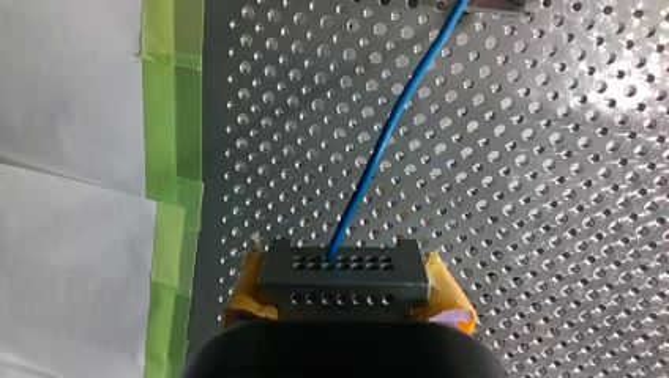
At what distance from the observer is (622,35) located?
1.066ft

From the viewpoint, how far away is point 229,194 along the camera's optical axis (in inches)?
16.01

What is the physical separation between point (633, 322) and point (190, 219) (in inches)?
15.07

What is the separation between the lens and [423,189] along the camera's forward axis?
0.379 meters

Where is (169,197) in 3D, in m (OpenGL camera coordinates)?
(-0.146, 0.004, -0.416)

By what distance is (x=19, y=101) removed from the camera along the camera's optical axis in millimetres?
412

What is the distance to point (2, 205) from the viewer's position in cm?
45.2

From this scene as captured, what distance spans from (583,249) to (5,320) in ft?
1.890

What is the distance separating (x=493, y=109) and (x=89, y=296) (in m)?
0.413

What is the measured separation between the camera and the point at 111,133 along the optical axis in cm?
40.6

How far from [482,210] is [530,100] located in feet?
0.297

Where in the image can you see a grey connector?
[343,276]

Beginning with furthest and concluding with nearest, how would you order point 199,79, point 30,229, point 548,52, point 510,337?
point 30,229
point 510,337
point 199,79
point 548,52

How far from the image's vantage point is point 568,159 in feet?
1.168

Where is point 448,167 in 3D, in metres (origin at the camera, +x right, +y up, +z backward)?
(0.088, 0.027, -0.371)

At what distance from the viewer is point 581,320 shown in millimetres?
395

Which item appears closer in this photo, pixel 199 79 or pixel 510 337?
pixel 199 79
